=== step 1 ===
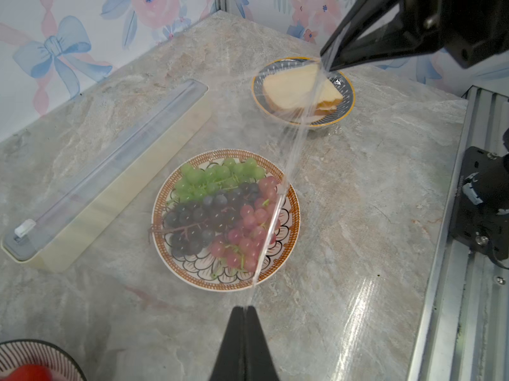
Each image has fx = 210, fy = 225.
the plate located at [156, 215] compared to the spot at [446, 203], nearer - the plate located at [156, 215]
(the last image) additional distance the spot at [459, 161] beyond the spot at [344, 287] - 12 centimeters
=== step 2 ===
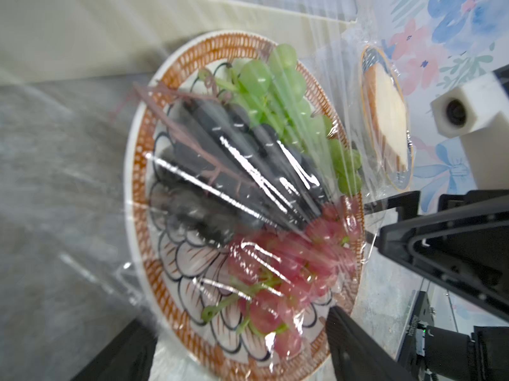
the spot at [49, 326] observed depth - 8 centimeters
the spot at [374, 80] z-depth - 28 centimeters
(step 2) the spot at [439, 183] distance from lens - 55 centimeters
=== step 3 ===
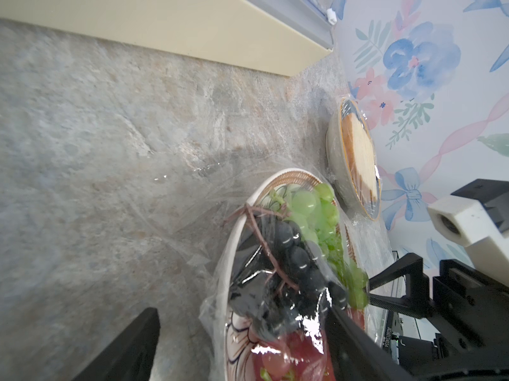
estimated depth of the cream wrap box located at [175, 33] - 13 centimeters
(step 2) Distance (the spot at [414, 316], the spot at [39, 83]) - 52 centimeters
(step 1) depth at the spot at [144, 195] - 34 centimeters
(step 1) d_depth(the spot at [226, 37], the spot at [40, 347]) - 39 centimeters
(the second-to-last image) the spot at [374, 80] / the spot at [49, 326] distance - 36 centimeters
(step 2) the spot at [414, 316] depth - 37 centimeters
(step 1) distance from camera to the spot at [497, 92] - 52 centimeters
